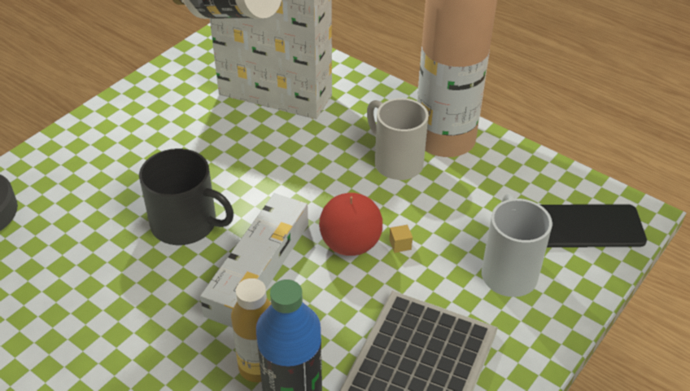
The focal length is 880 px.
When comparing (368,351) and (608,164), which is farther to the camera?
(608,164)

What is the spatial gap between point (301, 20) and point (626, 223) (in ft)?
1.63

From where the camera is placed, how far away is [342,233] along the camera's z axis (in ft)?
3.42

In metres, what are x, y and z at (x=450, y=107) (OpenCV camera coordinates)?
(0.139, -0.116, 1.157)

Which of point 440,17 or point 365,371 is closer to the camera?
point 365,371

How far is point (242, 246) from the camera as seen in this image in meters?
1.05

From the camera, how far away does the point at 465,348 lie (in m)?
0.97

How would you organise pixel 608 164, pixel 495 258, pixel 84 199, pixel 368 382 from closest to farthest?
pixel 368 382
pixel 495 258
pixel 84 199
pixel 608 164

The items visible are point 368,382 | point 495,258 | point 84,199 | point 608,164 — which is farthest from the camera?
point 608,164

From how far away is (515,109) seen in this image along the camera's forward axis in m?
2.32

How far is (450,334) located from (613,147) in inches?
54.40

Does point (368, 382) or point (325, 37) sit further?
point (325, 37)

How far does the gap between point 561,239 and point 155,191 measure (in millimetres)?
519

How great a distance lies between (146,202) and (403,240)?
1.041 feet

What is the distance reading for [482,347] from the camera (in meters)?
0.98

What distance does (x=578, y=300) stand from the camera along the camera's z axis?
1043mm

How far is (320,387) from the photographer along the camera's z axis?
91.4cm

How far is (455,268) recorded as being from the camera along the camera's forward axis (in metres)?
1.08

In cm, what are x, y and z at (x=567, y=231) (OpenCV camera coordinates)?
(28.2, 4.6, 111.0)

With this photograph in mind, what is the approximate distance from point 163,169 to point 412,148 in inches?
12.74

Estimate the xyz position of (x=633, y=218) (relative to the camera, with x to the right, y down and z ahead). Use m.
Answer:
(0.371, 0.030, 1.127)

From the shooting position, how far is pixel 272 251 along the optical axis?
1.04m

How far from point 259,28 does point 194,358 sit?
46.7 centimetres
